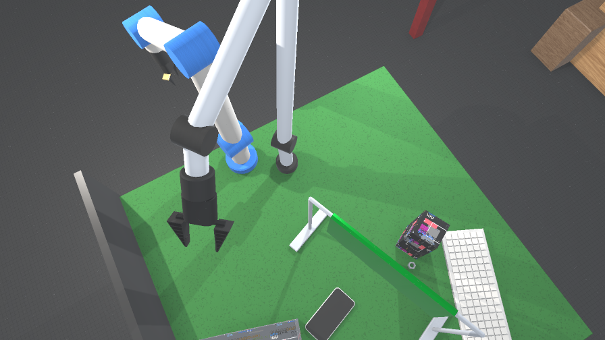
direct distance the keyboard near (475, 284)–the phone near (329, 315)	42.5 cm.
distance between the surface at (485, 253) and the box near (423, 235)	29.3 cm.
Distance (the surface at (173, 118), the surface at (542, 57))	216.5 cm.
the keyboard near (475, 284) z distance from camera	106.1 cm.
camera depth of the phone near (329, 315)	104.1 cm.
